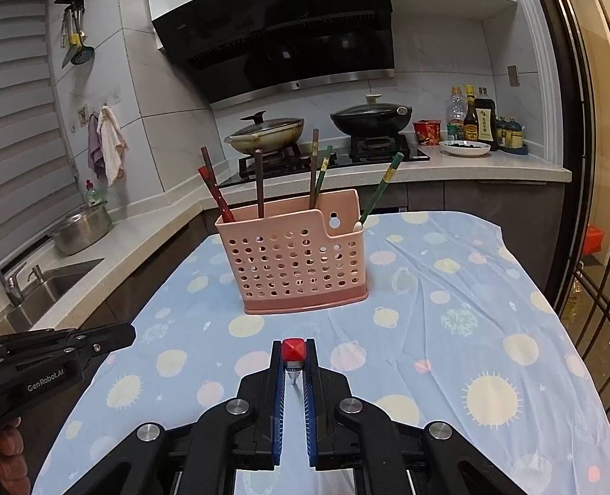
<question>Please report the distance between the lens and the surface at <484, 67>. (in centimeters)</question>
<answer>102.8 cm</answer>
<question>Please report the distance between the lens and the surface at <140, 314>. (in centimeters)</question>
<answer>46.8 cm</answer>
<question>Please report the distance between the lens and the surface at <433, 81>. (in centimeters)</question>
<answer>113.1 cm</answer>
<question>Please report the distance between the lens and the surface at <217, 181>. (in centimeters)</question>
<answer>118.5 cm</answer>
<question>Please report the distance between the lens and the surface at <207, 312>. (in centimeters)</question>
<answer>43.9 cm</answer>
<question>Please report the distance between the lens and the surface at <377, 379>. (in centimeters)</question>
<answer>27.9 cm</answer>
